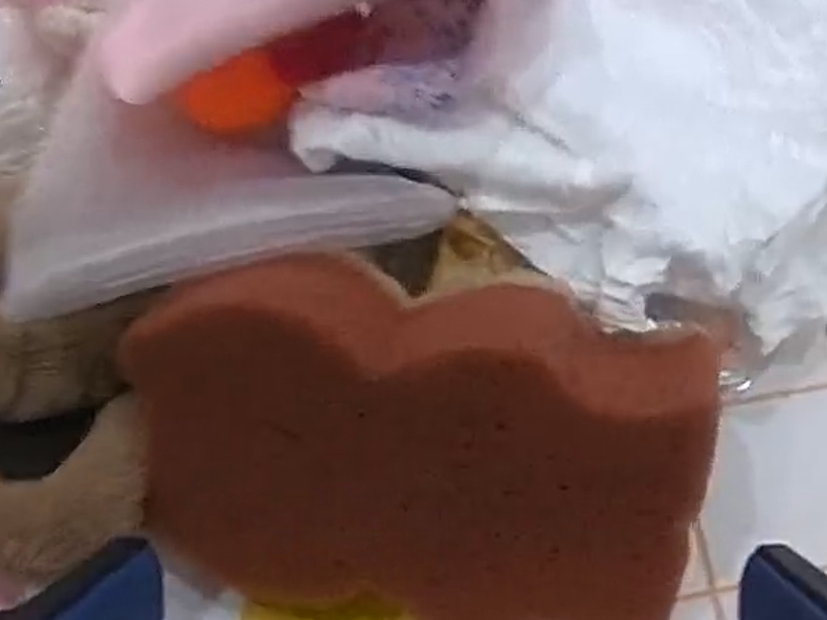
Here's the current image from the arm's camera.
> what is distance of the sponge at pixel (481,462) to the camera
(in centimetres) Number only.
19.6
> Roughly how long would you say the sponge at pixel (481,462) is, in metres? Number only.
0.112
